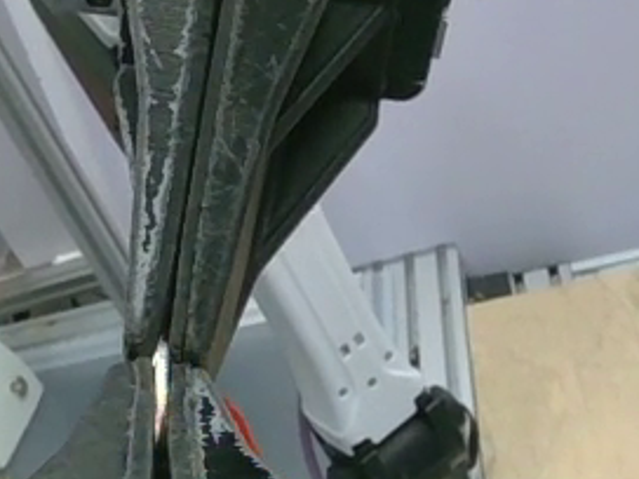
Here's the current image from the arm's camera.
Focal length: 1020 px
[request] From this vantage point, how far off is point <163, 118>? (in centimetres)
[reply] around 14.8 cm
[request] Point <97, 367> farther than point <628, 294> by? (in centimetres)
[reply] around 13.8 cm
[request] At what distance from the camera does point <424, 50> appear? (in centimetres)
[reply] around 20.1 cm
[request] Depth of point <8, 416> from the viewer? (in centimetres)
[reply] around 93.4 cm
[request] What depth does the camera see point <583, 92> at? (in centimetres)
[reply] around 85.0 cm
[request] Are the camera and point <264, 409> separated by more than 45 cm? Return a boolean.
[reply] true
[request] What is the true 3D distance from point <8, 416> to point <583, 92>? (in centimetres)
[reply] around 58.2 cm
